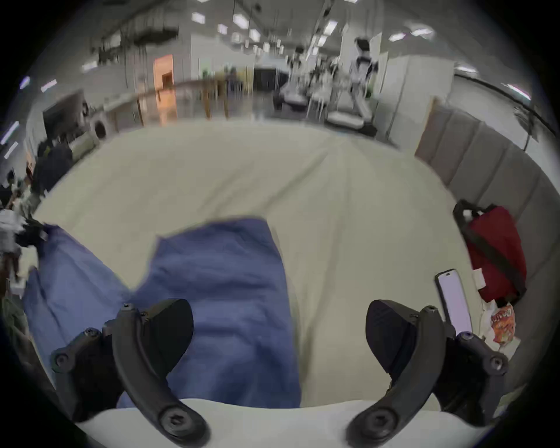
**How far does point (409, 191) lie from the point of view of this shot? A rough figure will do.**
about 330 mm

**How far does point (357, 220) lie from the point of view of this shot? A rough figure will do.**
about 240 mm

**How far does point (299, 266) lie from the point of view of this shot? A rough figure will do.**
about 181 mm

